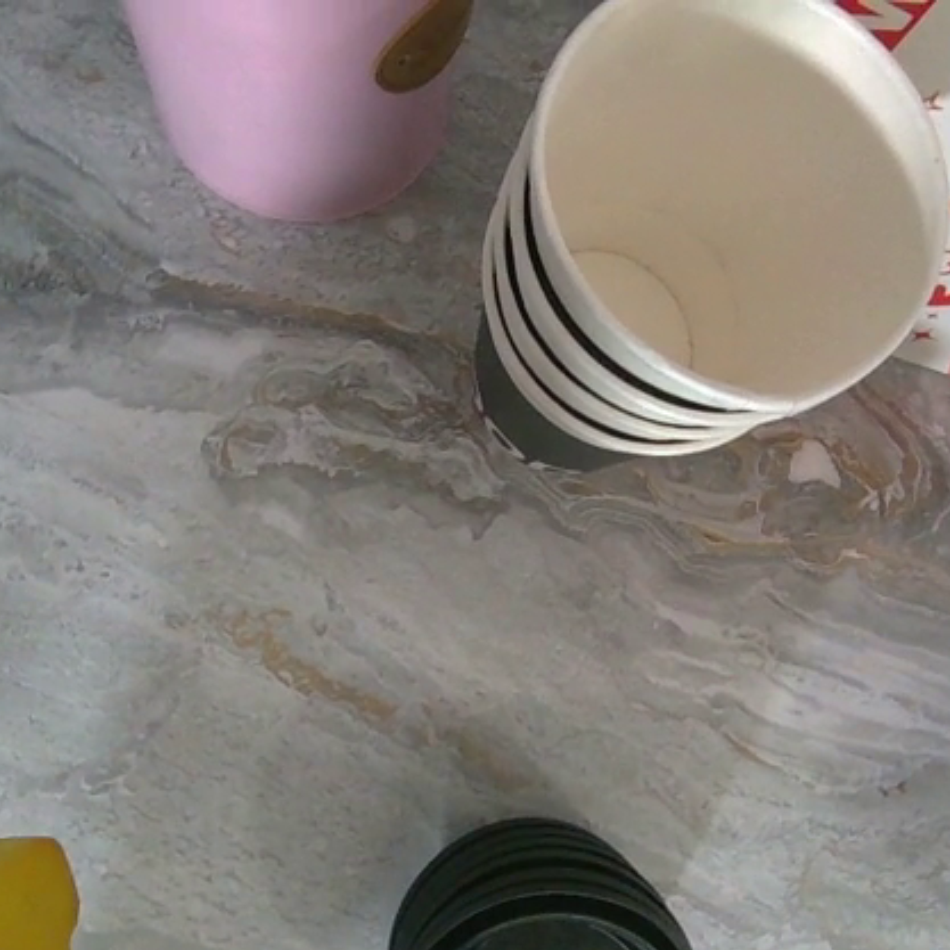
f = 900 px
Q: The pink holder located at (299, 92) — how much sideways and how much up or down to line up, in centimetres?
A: left 6.0; up 8.0
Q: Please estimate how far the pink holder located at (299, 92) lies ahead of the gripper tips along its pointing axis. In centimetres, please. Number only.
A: 20.5
